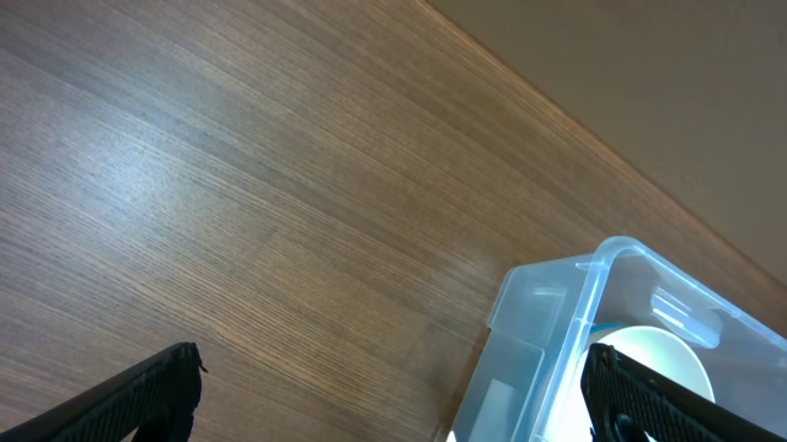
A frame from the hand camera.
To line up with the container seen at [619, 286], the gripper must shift right.
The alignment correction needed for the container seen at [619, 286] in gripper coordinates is 0.203 m to the right and 0.139 m down.
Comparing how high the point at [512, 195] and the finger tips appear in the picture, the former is higher.
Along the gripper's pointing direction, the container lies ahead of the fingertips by 0.227 m.
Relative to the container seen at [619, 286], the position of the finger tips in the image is lower.
